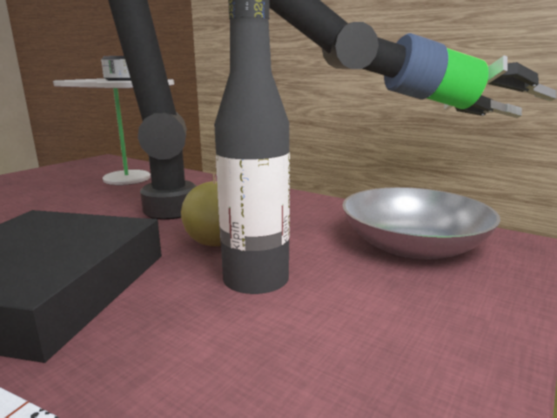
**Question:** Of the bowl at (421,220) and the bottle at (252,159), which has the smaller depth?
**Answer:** The bottle

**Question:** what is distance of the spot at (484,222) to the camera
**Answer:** 425 millimetres

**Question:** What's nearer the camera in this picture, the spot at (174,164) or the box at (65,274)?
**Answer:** The box at (65,274)

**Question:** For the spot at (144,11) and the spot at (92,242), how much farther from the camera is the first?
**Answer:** 105 millimetres

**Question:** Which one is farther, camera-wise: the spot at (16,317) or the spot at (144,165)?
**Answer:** The spot at (144,165)

